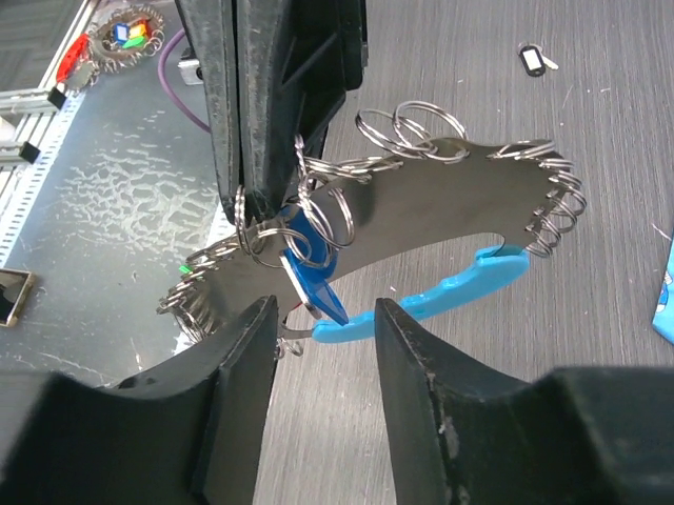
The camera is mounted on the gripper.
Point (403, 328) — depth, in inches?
4.3 in

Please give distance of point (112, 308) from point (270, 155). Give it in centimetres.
50.9 cm

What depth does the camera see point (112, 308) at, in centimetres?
53.5 cm

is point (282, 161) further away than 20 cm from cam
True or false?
false

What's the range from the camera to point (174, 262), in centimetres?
53.8 cm

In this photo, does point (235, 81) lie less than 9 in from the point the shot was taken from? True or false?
true

